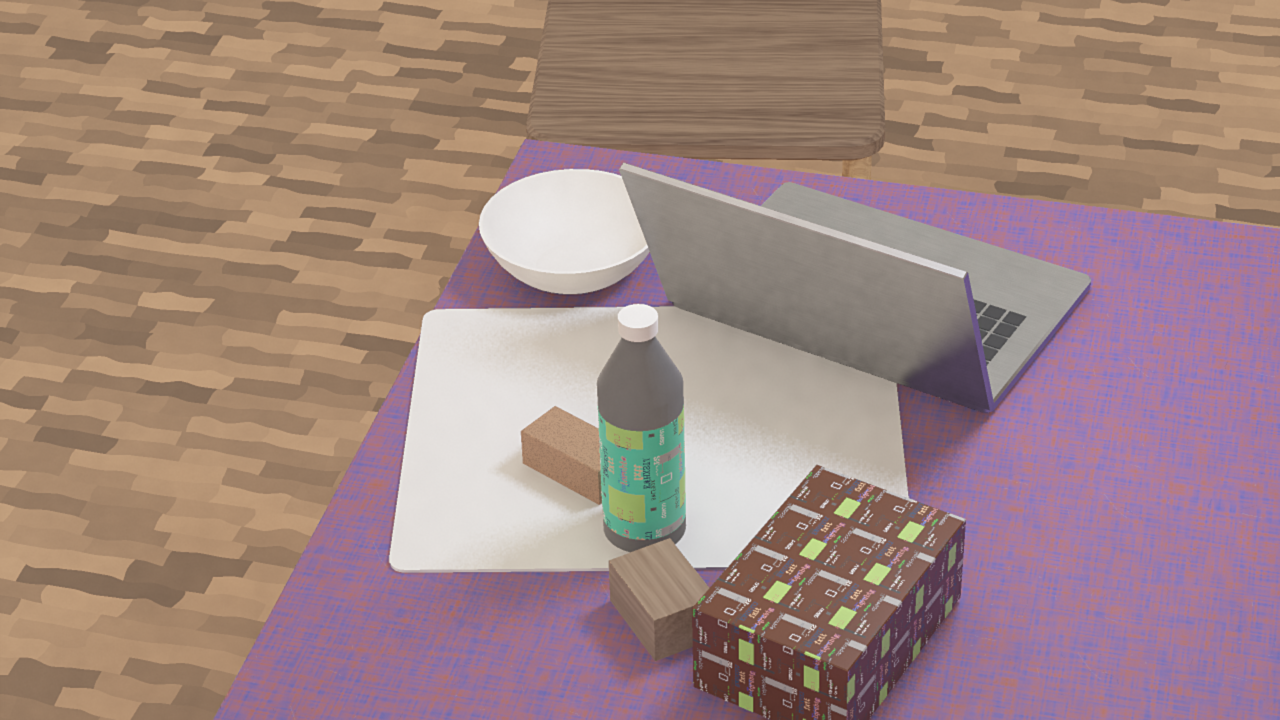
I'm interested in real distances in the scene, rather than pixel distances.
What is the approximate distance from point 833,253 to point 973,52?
2135 millimetres

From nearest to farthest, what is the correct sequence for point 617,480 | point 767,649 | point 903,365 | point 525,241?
point 767,649, point 617,480, point 903,365, point 525,241

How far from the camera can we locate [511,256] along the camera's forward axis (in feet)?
7.519

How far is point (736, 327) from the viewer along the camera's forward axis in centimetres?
221.3

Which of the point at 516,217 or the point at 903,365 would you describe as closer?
the point at 903,365

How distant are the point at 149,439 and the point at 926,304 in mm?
1605

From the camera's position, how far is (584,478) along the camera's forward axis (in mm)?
2027

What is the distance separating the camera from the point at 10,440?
3.347 metres

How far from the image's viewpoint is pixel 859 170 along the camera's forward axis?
3.058 meters

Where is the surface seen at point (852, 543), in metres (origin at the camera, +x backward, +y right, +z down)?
(-1.867, 0.158, 0.136)

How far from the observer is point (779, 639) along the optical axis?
5.866 ft

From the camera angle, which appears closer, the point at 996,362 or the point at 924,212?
the point at 996,362

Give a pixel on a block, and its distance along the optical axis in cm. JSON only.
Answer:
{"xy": [657, 596], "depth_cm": 188.8}

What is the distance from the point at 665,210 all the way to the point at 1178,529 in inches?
19.44

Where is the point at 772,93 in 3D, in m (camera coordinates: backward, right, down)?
(-3.120, 0.165, -0.331)

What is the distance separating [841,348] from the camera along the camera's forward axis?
214.7 centimetres

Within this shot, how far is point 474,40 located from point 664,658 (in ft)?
7.844

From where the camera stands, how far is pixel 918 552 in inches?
73.10

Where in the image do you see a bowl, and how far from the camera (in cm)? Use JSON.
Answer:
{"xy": [565, 230], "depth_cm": 233.3}
